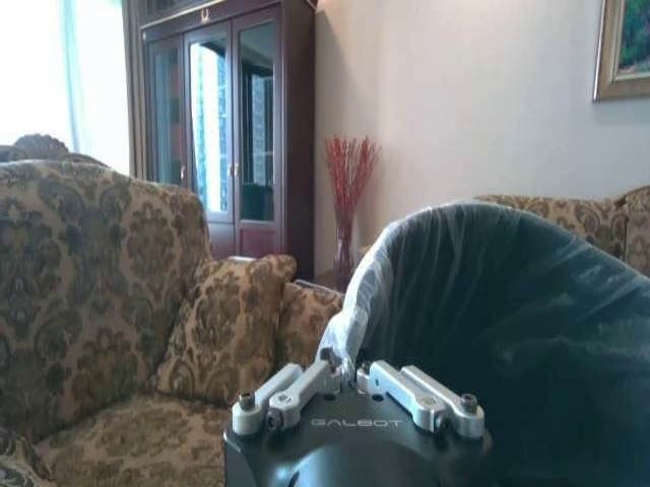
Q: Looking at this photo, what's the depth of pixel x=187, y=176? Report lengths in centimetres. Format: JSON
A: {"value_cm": 282}
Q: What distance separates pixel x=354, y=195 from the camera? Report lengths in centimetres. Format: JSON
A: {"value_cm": 240}
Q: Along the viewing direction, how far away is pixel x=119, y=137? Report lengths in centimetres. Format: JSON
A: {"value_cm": 298}
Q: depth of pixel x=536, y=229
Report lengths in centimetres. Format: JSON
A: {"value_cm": 25}
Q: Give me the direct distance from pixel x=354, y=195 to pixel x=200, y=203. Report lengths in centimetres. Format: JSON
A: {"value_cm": 126}
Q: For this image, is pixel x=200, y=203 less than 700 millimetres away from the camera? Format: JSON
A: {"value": false}
